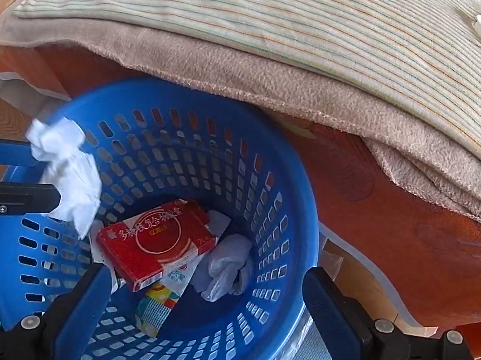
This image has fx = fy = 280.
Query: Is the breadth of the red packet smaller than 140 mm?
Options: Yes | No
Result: Yes
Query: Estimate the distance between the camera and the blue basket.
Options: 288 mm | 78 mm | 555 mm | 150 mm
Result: 288 mm
